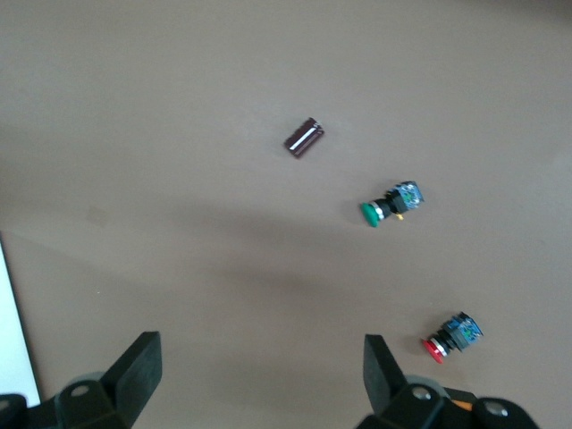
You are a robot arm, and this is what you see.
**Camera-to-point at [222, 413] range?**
Judging by eye, the point at [222, 413] is 54.4 cm from the camera.

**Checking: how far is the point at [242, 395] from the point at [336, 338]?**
Between the point at [242, 395] and the point at [336, 338], the distance is 17.4 cm.

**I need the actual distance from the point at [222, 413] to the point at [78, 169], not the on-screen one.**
distance from the point at [222, 413] to the point at [78, 169] is roughly 43.1 cm

